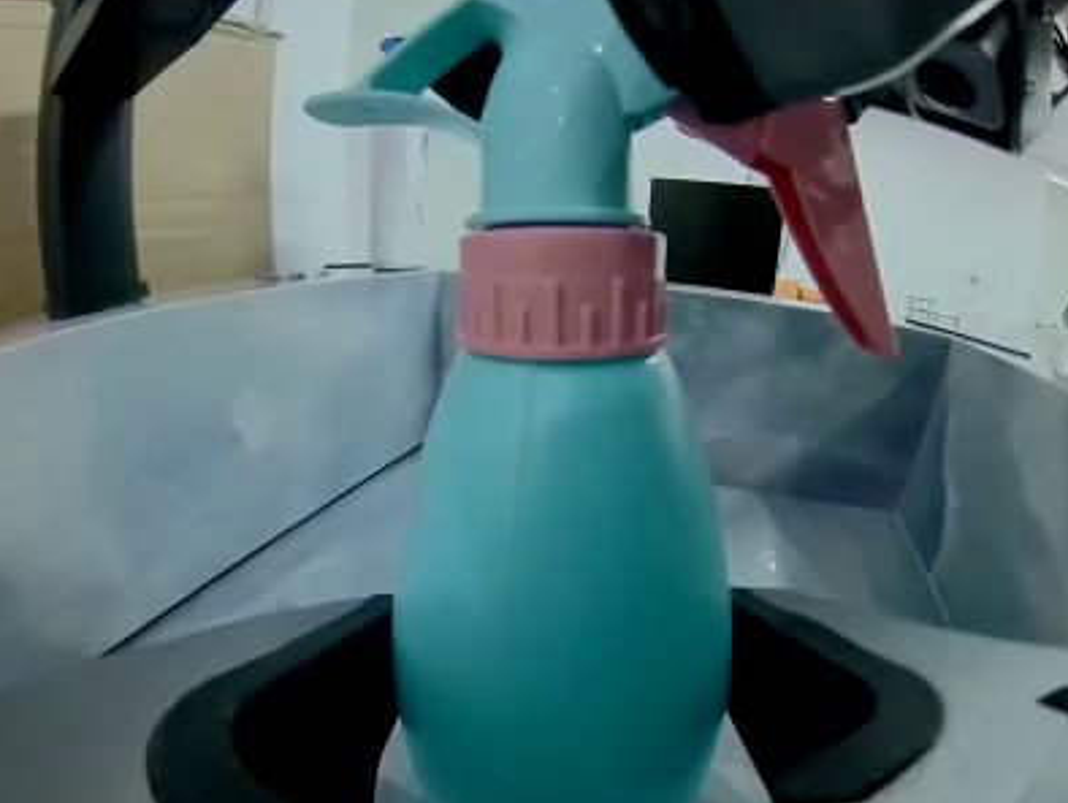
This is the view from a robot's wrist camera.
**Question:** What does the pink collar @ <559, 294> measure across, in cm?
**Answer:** 2.3

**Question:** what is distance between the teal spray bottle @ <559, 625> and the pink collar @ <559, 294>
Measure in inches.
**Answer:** 2.3

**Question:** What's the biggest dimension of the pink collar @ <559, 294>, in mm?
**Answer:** 37

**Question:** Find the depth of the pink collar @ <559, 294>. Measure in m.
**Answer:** 0.067

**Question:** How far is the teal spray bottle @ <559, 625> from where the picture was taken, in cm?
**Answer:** 6.7

